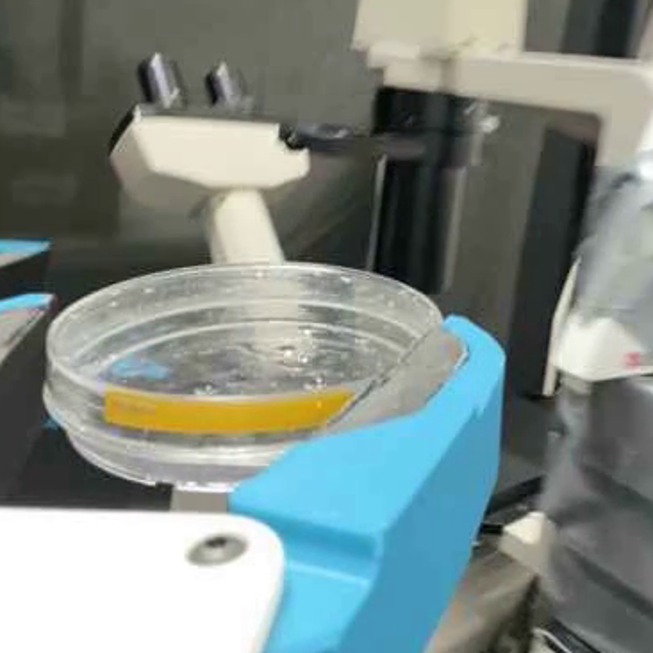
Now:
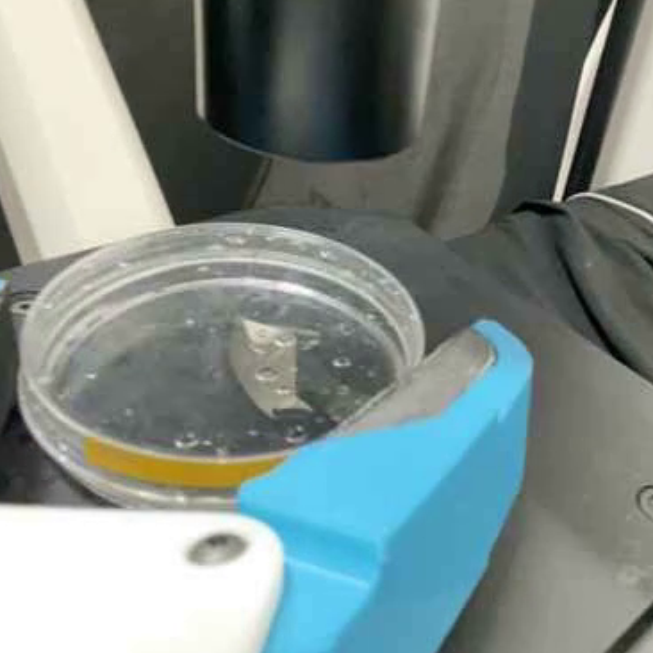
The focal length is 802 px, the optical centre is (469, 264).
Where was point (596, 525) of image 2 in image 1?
[521, 448]
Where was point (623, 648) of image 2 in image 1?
[529, 484]
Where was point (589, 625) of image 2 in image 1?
[514, 471]
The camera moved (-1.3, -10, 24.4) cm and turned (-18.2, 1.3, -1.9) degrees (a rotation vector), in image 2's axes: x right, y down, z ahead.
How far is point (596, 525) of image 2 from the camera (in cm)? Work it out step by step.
In image 1: (521, 448)
Lens distortion: small
Without the rotation = (521, 448) rotated by (18.2, -1.3, 1.9) degrees = (500, 191)
Parallax in y = 191 - 525 = -334 px
Pixels from centre = 191 - 264 = -73 px
Depth = (focal length * move down - pixels from centre * move ahead) / parallax = (802 * (-10) - (-73) * 24.4) / (-334) = (-8020 - (-1781.2)) / (-334) = -6238.8 / (-334) = 18.7 cm
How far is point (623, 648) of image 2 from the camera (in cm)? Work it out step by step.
In image 1: (529, 484)
Lens distortion: small
Without the rotation = (529, 484) rotated by (18.2, -1.3, 1.9) degrees = (506, 225)
Parallax in y = 225 - 648 = -423 px
Pixels from centre = 225 - 264 = -39 px
Depth = (focal length * move down - pixels from centre * move ahead) / parallax = (802 * (-10) - (-39) * 24.4) / (-423) = (-8020 - (-951.6)) / (-423) = -7068.4 / (-423) = 16.7 cm
